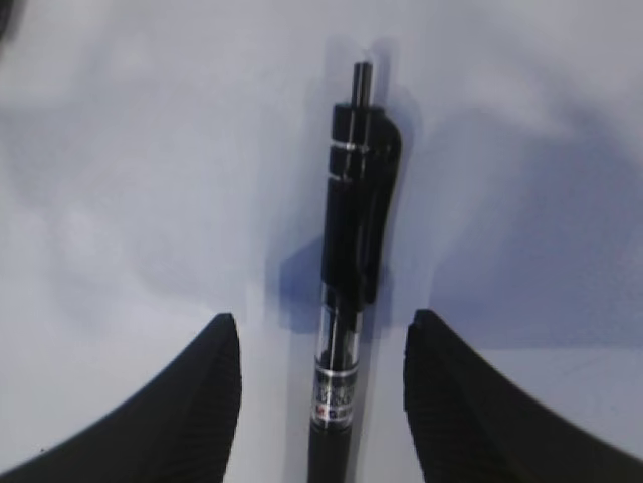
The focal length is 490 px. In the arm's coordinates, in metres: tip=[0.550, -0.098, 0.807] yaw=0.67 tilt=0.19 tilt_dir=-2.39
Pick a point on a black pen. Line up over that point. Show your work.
Black pen: pixel (367, 141)
Spot straight below the gripper: (320, 321)
Gap right in the image ≈ 0.009 m
Gap up in the image ≈ 0.045 m
Image right, in the arm's axes = (cos(yaw), sin(yaw)) = (cos(0.67), sin(0.67)) = (0.784, 0.621)
Image up, in the arm's axes = (-sin(yaw), cos(yaw)) = (-0.621, 0.784)
Move = gap right × image right + gap up × image up = 0.009 × (0.784, 0.621) + 0.045 × (-0.621, 0.784) = (-0.021, 0.041) m
Goal = tip + move = (0.550, -0.098) + (-0.021, 0.041) = (0.529, -0.057) m
Distance to move = √((-0.021)² + 0.041²) = 0.046 m
Lined up to begin with (within 0.02 m)? 0.046 ≥ 0.02, so no
